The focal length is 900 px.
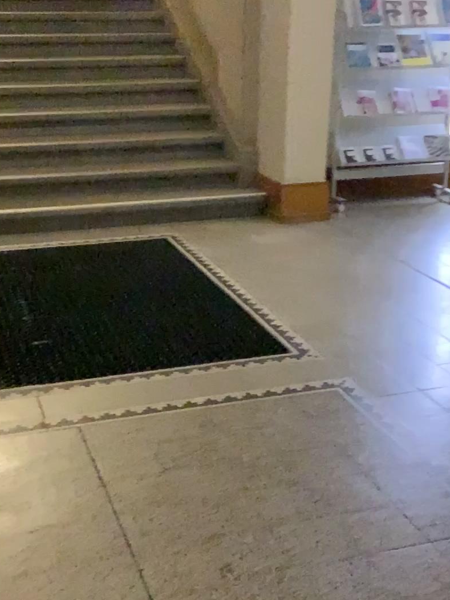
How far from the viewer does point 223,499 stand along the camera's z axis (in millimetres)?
2699

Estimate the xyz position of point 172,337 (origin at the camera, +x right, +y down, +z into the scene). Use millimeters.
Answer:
(-232, 165, 3966)

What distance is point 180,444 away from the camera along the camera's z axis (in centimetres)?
303

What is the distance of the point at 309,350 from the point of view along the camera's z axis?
3842 millimetres

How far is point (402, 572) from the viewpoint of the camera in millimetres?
2376

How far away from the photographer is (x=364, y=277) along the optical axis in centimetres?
481

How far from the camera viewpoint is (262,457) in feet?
9.69

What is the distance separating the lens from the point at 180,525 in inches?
101

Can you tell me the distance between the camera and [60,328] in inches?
159

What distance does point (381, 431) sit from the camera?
3.14 m
